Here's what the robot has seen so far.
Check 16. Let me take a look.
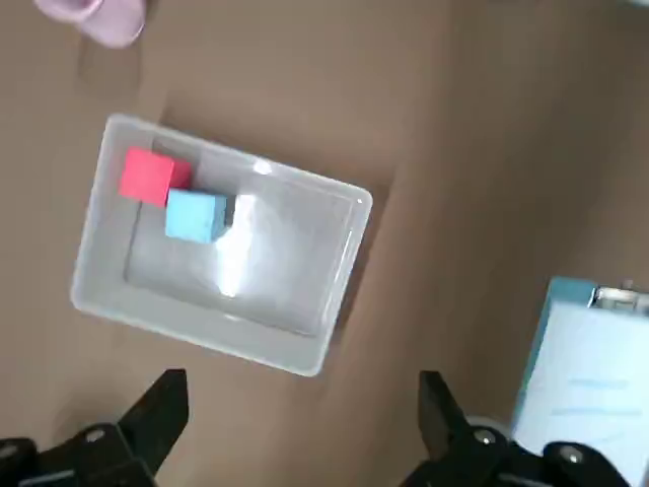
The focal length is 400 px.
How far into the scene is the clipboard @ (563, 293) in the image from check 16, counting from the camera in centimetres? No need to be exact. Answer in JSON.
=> {"value_cm": 57}
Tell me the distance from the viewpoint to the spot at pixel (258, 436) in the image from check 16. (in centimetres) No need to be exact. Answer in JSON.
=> {"value_cm": 61}
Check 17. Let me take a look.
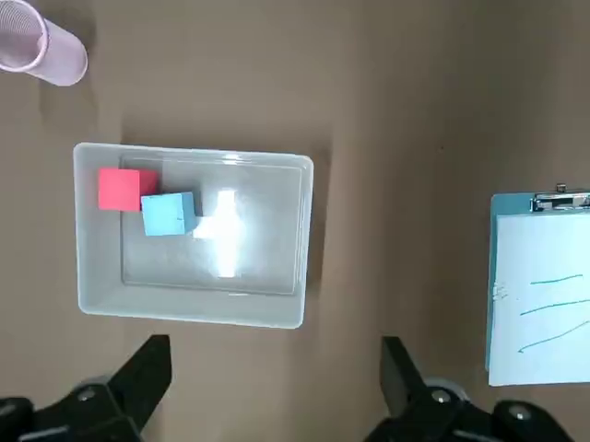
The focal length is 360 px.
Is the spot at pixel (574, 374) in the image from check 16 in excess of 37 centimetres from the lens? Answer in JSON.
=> {"value": true}
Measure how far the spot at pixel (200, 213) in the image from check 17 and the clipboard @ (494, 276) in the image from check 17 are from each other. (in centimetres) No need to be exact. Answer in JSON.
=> {"value_cm": 49}
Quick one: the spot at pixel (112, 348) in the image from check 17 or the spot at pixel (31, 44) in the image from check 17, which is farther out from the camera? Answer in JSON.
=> {"value": "spot at pixel (112, 348) in the image from check 17"}
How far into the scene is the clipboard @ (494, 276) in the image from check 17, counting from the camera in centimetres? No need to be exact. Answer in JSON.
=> {"value_cm": 59}
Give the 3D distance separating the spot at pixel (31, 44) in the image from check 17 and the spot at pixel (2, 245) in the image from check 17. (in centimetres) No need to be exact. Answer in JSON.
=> {"value_cm": 33}
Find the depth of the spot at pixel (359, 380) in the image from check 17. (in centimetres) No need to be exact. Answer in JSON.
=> {"value_cm": 62}
